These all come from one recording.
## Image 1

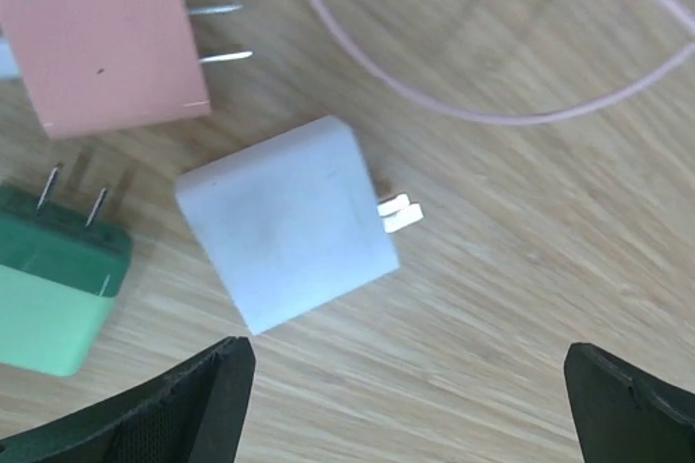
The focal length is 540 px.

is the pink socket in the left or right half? Left
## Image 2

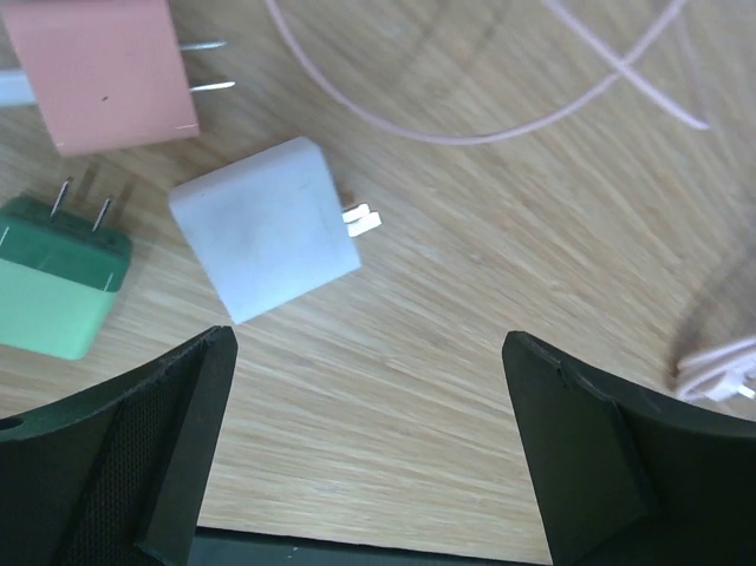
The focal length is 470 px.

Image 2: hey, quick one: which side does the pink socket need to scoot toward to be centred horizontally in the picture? Right
